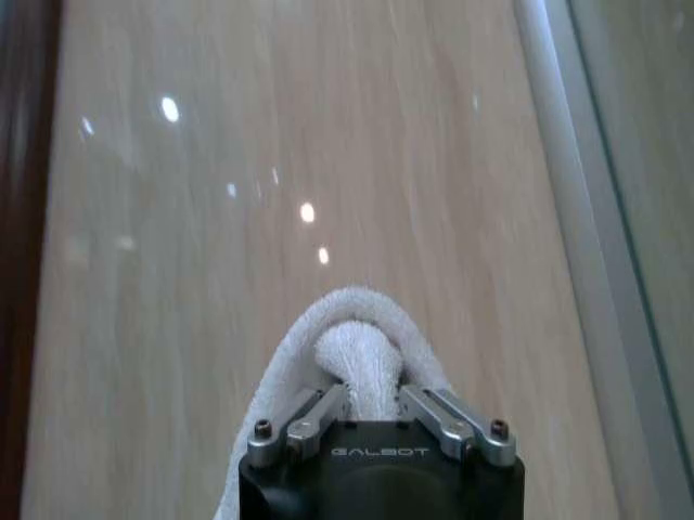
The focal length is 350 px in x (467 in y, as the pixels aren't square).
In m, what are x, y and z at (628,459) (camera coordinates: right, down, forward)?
(0.211, 0.112, 0.264)

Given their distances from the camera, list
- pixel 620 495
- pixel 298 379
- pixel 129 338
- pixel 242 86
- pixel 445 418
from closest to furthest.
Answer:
pixel 445 418 → pixel 298 379 → pixel 620 495 → pixel 129 338 → pixel 242 86

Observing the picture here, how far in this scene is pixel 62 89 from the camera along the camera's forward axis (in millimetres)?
391

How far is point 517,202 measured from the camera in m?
0.332

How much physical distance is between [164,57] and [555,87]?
40.4 cm

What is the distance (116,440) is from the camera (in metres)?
0.311

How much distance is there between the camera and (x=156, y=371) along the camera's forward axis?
1.054 ft

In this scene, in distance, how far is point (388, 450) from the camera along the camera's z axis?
0.131 m

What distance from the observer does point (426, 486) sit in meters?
0.113

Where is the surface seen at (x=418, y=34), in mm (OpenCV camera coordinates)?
(73, -182, 376)

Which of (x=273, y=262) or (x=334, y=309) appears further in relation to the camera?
(x=273, y=262)

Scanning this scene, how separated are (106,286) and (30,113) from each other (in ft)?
0.544

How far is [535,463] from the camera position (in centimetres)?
28.5

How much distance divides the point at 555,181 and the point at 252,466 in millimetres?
323

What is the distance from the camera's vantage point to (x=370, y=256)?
330mm

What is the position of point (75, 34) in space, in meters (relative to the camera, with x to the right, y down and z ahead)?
(-0.313, -0.196, 0.405)

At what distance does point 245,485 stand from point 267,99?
0.318 m

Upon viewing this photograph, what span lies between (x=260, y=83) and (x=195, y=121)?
0.244ft

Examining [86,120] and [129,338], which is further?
[86,120]

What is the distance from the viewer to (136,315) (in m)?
0.333

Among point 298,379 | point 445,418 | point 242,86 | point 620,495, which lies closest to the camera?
point 445,418

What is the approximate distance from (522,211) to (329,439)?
0.270 meters
